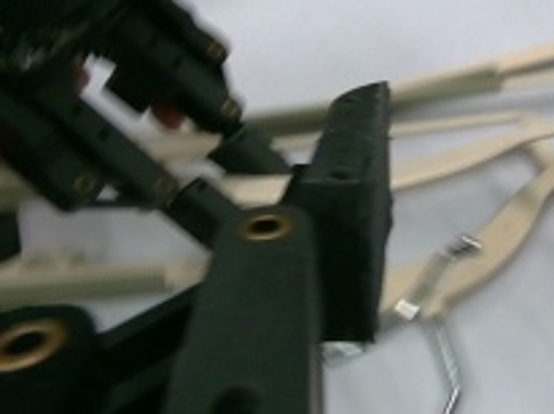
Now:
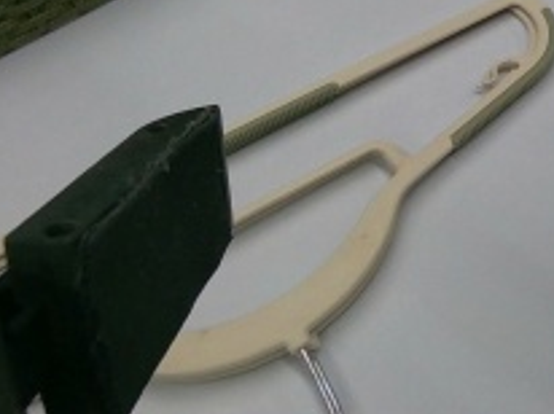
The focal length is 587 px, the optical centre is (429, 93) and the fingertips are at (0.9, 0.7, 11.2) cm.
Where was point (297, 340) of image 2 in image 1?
[431, 307]
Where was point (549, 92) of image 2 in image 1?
out of view
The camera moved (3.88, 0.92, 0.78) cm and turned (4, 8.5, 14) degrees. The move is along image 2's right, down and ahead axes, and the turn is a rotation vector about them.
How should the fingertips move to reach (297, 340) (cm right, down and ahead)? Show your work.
Match in image 1: (431, 307)
Lens distortion: small
Corrected for the turn = (431, 307) rotated by (-4, -8.5, -14) degrees = (402, 359)
Shift in x = 402 - 297 = 105 px
Pixels from centre = 402 - 429 = -27 px
Depth = (focal length · move right - pixels from centre · move ahead) / shift = (587 · 3.88 - (-27) · 0.78) / 105 = (2277.56 - (-21.06)) / 105 = 2298.62 / 105 = 21.9 cm
Right of the camera = (x - centre x) · depth / focal length = (297 - 429) · 21.9 / 587 = -4.9 cm
Down from the camera = (y - centre y) · depth / focal length = (340 - 93) · 21.9 / 587 = 9.2 cm
From the fingertips = (right, down, depth) - fingertips = (-4.9, 9.2, 21.9) - (0.9, 0.7, 11.2) = (-5.8, 8.5, 10.7) cm
Between the fingers? no
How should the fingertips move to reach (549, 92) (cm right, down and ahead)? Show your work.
Match in image 1: out of view, so can't triangulate
Estimated depth ≈ 30.6 cm
Right of the camera = (x - centre x) · depth / focal length = (549 - 429) · 30.6 / 587 = 6.3 cm
Down from the camera = (y - centre y) · depth / focal length = (92 - 93) · 30.6 / 587 = -0.1 cm
From the fingertips = (right, down, depth) - fingertips = (6.3, -0.1, 30.6) - (0.9, 0.7, 11.2) = (5.4, -0.8, 19.4) cm
Between the fingers? no
